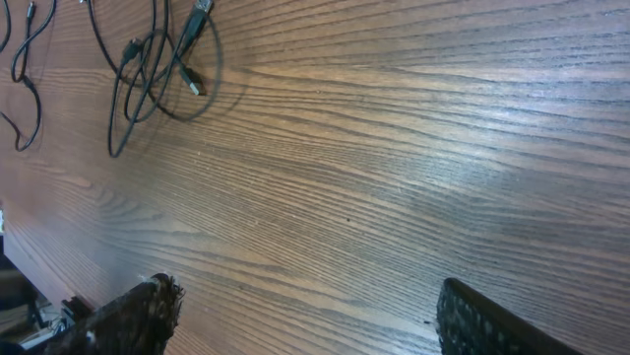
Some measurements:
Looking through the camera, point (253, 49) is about 27.0 cm away.
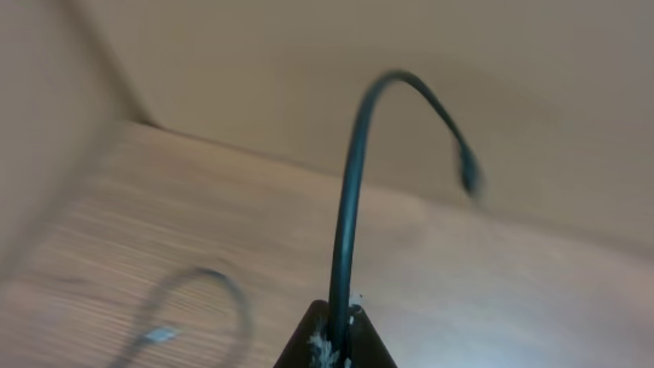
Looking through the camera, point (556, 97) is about 36.7 cm away.
